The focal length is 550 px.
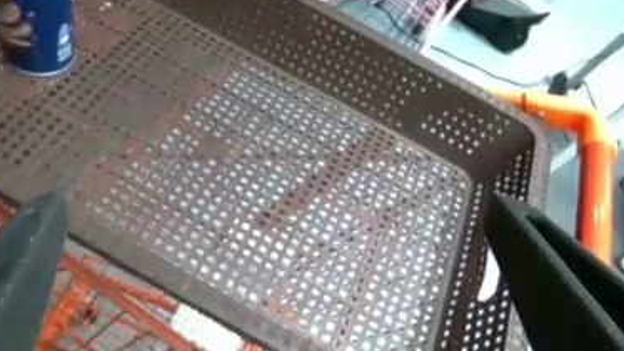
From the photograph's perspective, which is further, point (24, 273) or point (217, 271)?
point (217, 271)

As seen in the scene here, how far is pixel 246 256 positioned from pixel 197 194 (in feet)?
0.236

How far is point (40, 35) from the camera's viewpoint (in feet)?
1.474

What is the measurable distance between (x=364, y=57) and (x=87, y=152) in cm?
28.2

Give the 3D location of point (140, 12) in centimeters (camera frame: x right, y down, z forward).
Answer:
(-18.1, -17.2, 57.5)

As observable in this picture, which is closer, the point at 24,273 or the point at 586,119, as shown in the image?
the point at 24,273

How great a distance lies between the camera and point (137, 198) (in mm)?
453

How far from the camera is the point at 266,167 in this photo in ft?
1.721

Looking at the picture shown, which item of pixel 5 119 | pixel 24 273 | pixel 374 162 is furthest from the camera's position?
pixel 374 162

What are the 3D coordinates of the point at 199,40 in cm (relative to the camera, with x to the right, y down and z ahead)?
(-12.2, -14.3, 58.8)

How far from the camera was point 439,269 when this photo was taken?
508mm

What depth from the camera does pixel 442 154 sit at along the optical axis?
59.5cm

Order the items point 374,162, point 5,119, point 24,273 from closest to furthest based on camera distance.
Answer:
point 24,273 → point 5,119 → point 374,162

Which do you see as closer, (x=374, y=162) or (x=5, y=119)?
(x=5, y=119)

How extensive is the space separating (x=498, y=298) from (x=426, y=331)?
2.59 inches

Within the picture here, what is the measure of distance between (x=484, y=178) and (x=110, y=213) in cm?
36.8

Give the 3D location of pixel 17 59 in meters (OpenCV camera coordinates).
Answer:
(-0.260, -0.103, 0.465)

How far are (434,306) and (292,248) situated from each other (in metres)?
0.131

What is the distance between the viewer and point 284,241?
0.481 m

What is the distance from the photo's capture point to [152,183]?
1.536 feet

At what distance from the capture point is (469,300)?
1.512 feet

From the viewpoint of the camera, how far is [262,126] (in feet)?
1.812

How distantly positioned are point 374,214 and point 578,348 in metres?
0.435
